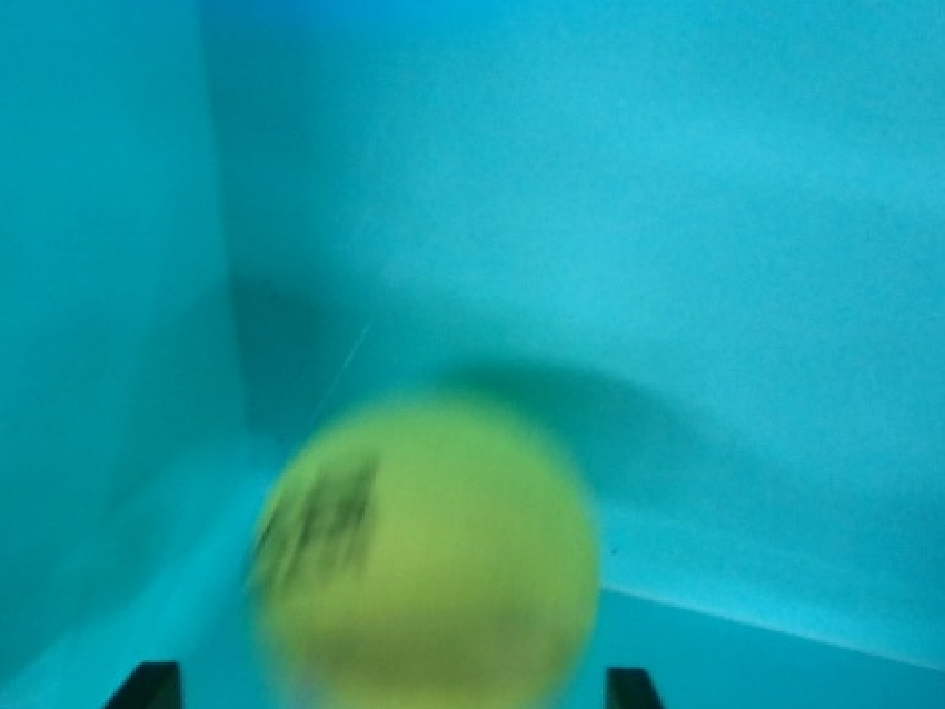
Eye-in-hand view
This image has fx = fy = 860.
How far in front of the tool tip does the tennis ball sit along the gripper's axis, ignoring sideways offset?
5 mm
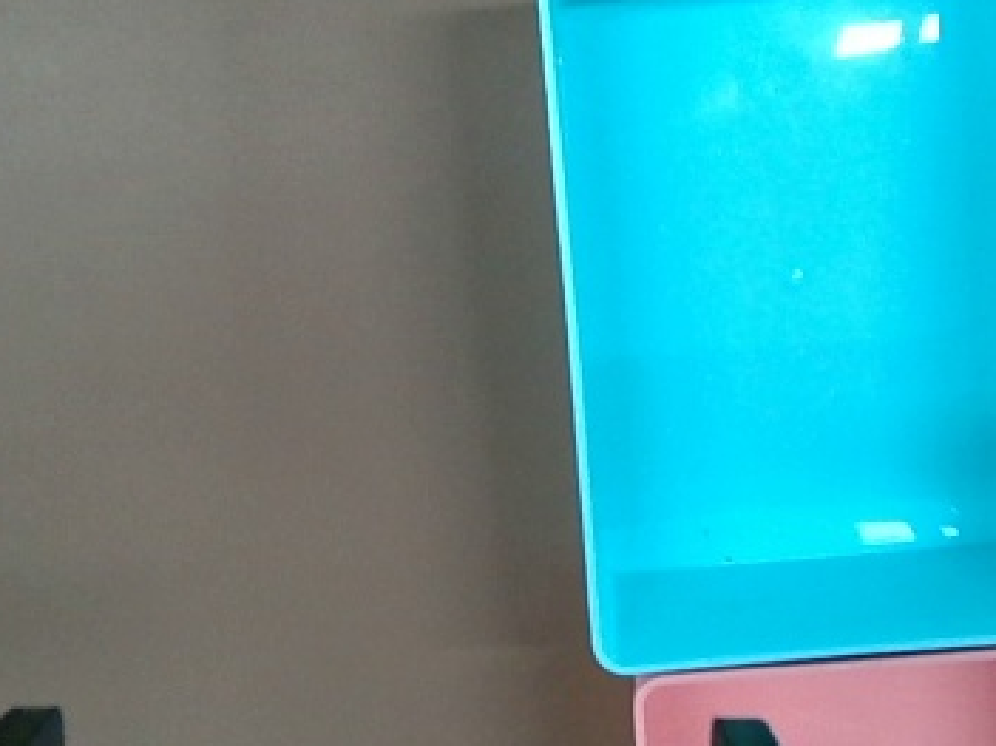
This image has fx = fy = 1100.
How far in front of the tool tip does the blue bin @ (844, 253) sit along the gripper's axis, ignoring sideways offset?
394 mm
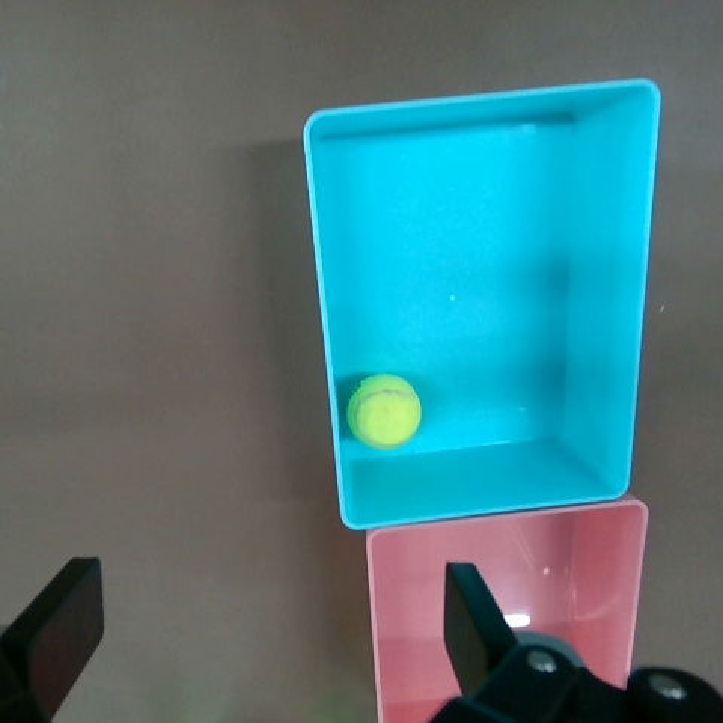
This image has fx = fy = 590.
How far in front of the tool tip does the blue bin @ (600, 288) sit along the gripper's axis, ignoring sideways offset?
315 mm
